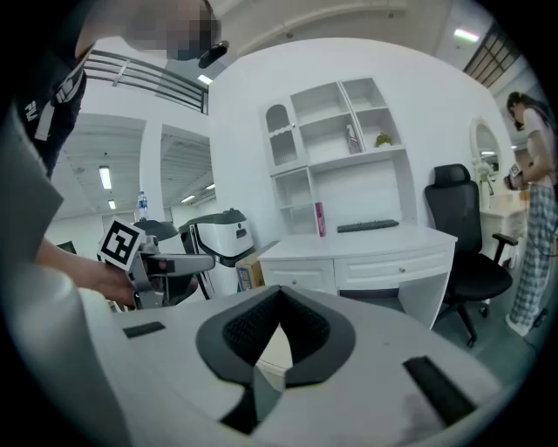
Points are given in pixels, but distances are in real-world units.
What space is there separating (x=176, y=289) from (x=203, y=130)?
2.493 m

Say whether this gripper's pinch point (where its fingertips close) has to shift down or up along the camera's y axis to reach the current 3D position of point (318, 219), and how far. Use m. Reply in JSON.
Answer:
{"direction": "up", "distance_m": 0.045}

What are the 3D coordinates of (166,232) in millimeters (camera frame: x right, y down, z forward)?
(-688, 87, 655)

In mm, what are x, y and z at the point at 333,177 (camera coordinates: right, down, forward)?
(496, -367, 1095)

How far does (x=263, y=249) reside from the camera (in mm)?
1186

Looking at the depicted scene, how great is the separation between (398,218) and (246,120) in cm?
200.8

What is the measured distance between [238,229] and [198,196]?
212.38 inches

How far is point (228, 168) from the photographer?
1.675 metres

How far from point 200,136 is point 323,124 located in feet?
6.406

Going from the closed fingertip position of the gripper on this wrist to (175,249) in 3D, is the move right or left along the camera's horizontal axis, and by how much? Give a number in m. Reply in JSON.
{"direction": "left", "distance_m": 0.646}

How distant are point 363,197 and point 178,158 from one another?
366.7 cm

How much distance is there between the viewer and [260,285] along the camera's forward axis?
880 millimetres

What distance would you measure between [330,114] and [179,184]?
206.11 inches

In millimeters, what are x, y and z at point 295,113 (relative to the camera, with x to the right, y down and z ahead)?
(134, -837, 870)

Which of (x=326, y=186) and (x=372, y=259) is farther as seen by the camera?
(x=326, y=186)

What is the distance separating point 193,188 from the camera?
15.188ft

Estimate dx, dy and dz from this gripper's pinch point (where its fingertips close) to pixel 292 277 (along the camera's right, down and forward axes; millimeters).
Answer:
(81, 251, 534)

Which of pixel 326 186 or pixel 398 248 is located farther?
pixel 326 186

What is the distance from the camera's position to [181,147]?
85.15 inches

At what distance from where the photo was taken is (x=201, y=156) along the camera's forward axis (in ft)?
9.150

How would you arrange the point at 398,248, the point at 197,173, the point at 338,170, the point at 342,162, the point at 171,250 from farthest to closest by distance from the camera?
the point at 197,173
the point at 338,170
the point at 342,162
the point at 171,250
the point at 398,248

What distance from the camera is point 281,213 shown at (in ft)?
3.435

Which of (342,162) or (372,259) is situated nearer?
(372,259)

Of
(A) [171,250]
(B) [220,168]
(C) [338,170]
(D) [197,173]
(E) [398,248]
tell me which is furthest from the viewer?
(D) [197,173]

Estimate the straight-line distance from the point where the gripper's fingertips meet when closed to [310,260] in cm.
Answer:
53.1

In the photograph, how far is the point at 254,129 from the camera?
1.405 metres

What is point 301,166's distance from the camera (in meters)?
0.905
